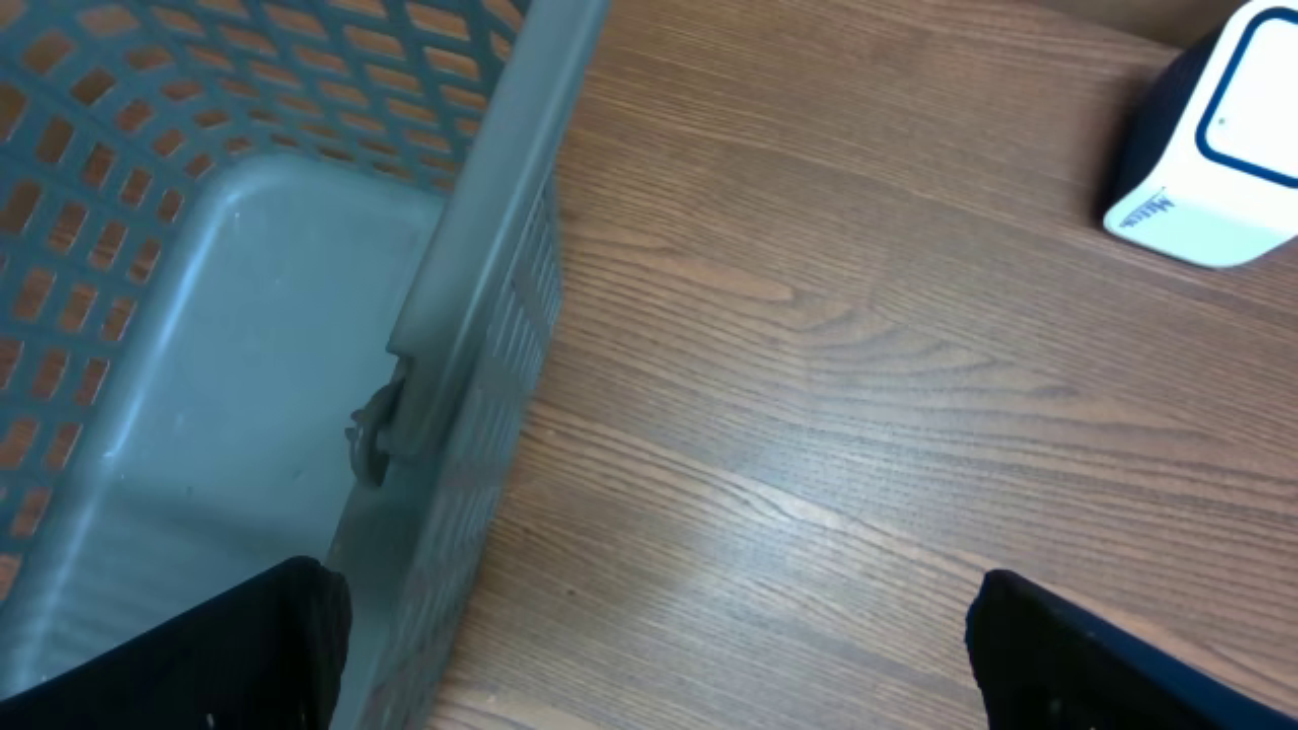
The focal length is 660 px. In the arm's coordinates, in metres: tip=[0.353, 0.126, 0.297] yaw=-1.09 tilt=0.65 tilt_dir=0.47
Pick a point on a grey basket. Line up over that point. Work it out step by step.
Grey basket: at (276, 260)
Where the gripper would land: (643, 525)
Offset right in the image ~ -0.224 m
Offset up in the image ~ 0.153 m
Image right, in the arm's axes = (cos(yaw), sin(yaw)) = (cos(-1.09), sin(-1.09)) = (0.462, -0.887)
Image up, in the arm's axes = (-sin(yaw), cos(yaw)) = (0.887, 0.462)
Move = offset right * image right + offset up * image up = -0.224 * (0.462, -0.887) + 0.153 * (0.887, 0.462) = (0.032, 0.269) m
New position = tip + move = (0.353, 0.126) + (0.032, 0.269) = (0.385, 0.395) m
Length of the move = sqrt(0.032**2 + 0.269**2) = 0.271 m
Already lined up (within 0.02 m)? 0.271 >= 0.02, so no
